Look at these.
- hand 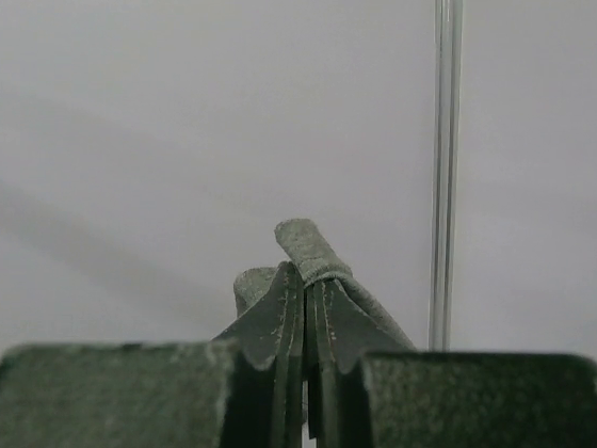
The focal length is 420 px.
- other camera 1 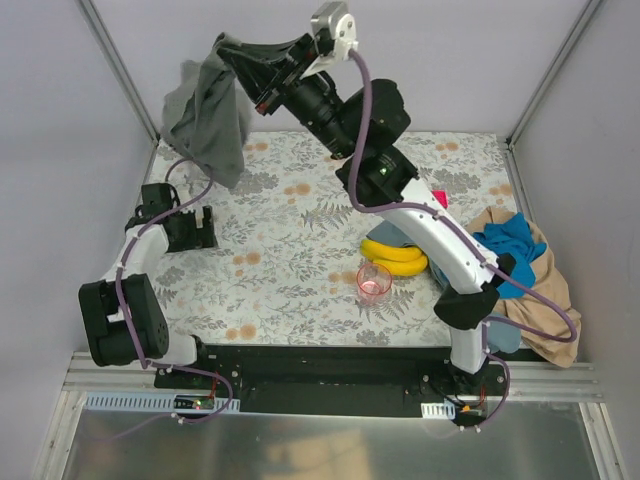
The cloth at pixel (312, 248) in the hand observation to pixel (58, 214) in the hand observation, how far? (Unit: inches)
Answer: It's about 24.8 inches.
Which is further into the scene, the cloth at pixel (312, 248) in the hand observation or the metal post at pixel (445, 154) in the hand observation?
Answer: The metal post is deeper.
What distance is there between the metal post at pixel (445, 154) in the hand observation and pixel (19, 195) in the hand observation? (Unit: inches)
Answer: 26.6 inches
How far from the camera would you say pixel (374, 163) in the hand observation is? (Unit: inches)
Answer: The depth is 27.4 inches.
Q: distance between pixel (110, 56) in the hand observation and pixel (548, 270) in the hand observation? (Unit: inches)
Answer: Roughly 28.6 inches in a straight line.
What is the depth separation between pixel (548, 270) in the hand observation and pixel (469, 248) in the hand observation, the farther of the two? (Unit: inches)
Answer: It's 4.0 inches farther away.
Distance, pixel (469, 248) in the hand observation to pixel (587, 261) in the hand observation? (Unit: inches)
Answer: approx 7.2 inches
